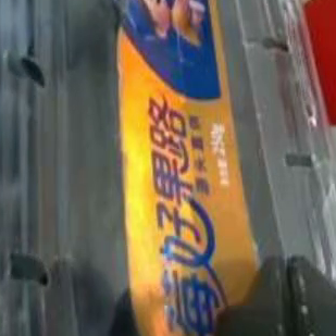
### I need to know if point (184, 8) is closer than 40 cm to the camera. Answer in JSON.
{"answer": true}

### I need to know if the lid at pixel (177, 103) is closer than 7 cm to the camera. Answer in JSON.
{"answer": false}

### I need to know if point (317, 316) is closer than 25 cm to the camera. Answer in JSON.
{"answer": true}

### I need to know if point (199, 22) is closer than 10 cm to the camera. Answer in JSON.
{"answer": false}

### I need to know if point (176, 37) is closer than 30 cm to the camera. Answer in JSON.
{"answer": true}

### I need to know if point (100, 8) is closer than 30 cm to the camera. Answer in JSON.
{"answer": true}

